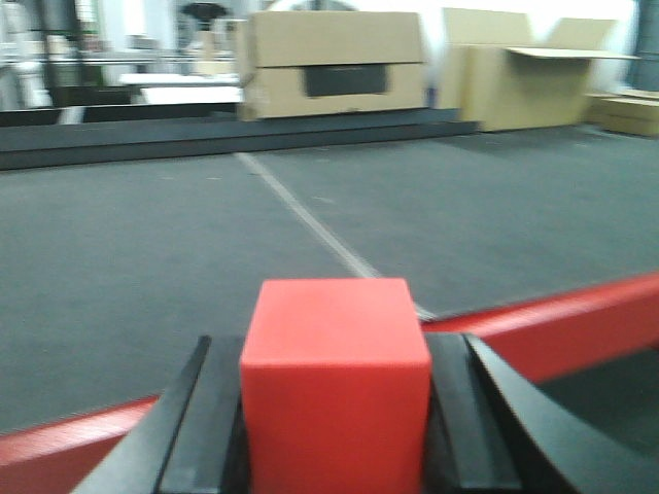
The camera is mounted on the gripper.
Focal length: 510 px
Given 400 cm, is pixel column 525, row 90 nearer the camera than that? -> Yes
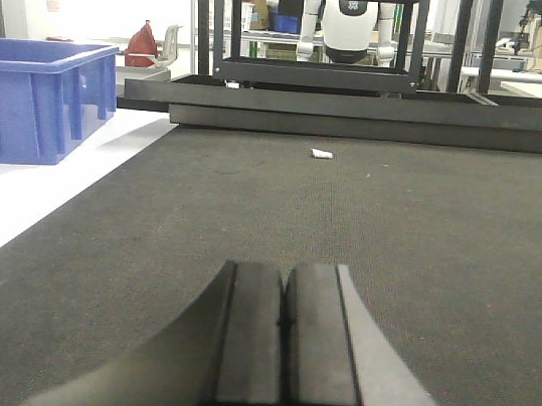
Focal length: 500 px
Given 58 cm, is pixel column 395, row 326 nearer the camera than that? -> Yes
